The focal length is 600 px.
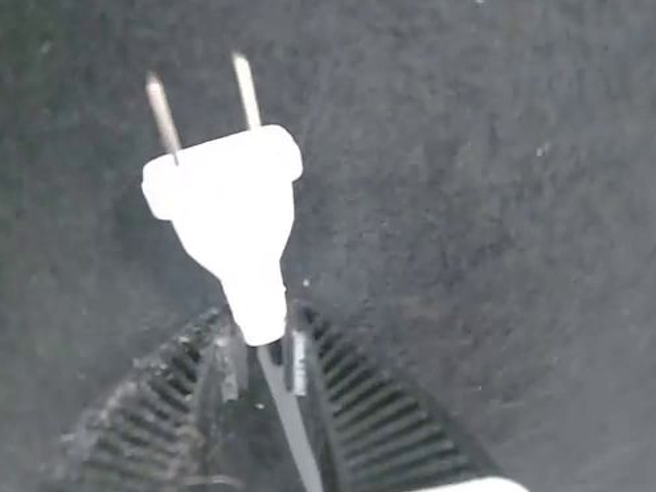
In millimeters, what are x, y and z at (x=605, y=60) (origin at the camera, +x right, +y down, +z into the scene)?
(59, -40, 132)

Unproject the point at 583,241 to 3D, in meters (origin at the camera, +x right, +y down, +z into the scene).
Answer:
(0.061, -0.001, 0.147)

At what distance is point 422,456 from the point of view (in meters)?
0.087

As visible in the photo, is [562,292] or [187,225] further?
[562,292]

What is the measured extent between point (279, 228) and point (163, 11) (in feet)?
0.148

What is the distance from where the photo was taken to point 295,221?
129 mm

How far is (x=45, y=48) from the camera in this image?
0.352 ft

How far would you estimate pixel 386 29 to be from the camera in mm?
119

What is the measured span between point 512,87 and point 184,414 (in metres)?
0.093

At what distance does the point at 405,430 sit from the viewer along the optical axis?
0.091 meters

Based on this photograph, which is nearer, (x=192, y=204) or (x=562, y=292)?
(x=192, y=204)

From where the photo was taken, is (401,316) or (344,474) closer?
(344,474)

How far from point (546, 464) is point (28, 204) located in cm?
14.8

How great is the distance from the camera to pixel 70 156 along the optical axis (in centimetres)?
11.5

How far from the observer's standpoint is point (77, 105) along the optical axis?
11.2 centimetres

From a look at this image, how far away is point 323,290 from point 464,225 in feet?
0.117

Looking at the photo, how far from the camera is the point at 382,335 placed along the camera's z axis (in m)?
0.144
